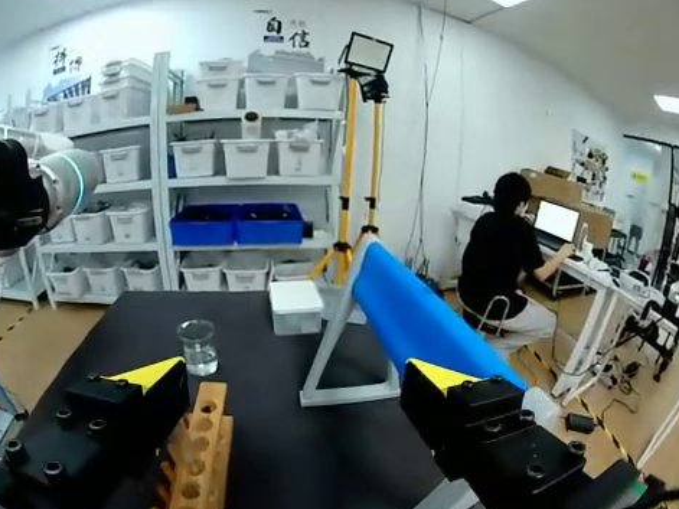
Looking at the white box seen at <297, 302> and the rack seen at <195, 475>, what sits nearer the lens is the rack.
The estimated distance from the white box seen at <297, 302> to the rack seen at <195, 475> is 0.4 meters.
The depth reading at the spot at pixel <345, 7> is 1.9 meters.
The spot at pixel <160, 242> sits 1.7 meters from the camera.
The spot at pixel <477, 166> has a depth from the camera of 2.7 meters.
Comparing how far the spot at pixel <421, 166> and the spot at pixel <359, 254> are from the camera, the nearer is the spot at pixel <359, 254>.
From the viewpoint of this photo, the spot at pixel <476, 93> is 2.4 meters away.
